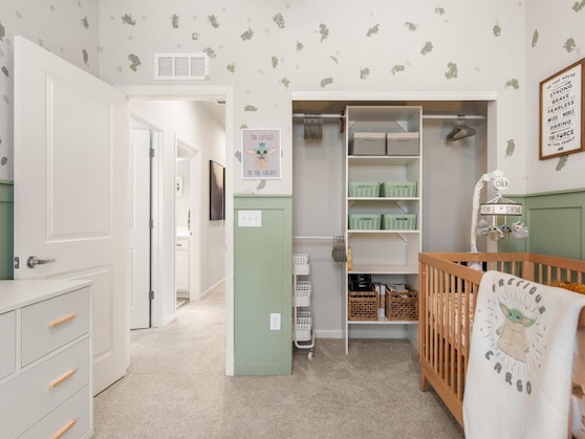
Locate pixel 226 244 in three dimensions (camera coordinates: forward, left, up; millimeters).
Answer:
(2274, 451, -176)

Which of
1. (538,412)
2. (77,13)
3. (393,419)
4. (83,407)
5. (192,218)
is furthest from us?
(192,218)

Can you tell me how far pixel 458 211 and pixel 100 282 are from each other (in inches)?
109

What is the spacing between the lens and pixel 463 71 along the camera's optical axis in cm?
214

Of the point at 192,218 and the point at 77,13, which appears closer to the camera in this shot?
the point at 77,13

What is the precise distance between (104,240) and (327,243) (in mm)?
1665

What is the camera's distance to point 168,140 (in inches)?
132

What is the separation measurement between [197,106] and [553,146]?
3697mm

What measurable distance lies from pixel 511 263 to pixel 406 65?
5.00ft

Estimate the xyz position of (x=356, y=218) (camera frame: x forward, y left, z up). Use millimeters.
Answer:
(2494, -509, 8)

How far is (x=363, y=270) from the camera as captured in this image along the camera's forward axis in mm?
2492

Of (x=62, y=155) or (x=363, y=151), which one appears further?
(x=363, y=151)

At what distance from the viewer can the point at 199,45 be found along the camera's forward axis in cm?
223

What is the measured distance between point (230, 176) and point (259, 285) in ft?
2.52

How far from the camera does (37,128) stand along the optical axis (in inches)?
64.2

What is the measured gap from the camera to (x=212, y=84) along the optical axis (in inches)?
87.7

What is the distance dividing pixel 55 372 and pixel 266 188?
1.43m

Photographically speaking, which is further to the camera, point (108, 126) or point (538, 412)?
point (108, 126)

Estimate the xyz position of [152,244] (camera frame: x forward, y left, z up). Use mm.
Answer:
(3242, 1364, -247)

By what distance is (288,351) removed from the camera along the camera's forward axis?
220 centimetres

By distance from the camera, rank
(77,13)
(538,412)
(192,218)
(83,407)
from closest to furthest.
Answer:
1. (538,412)
2. (83,407)
3. (77,13)
4. (192,218)

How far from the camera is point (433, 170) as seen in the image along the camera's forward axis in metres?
2.77

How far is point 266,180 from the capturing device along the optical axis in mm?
2217
